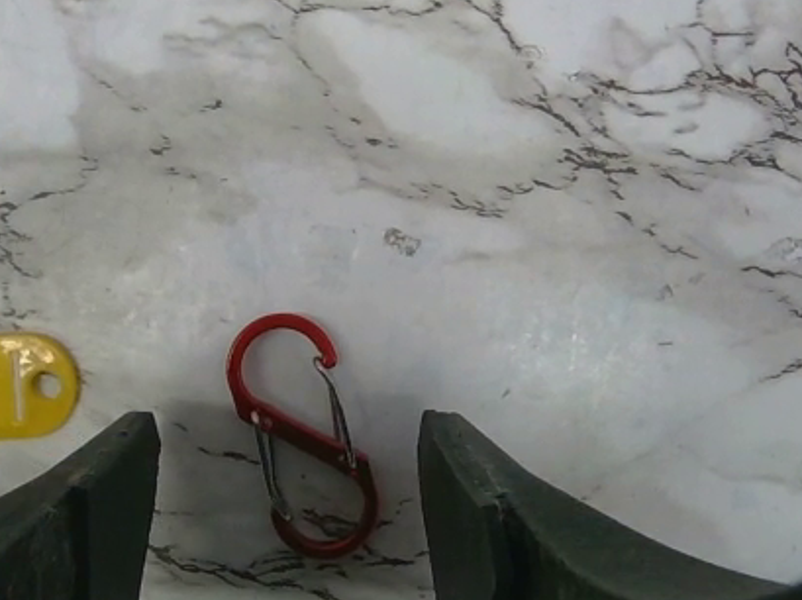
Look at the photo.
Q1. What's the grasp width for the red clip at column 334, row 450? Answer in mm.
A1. My estimate is 18 mm.

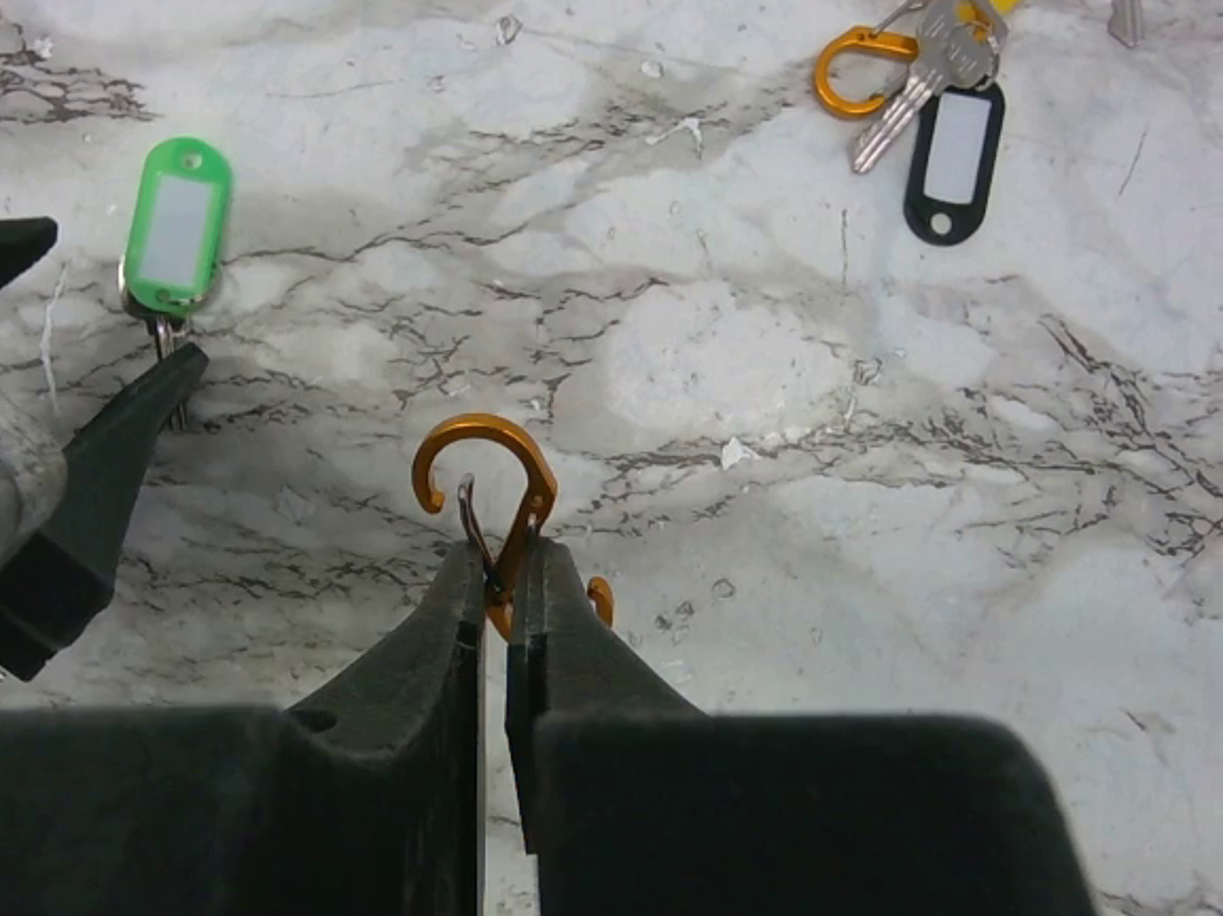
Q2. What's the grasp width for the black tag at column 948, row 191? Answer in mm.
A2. My estimate is 22 mm.

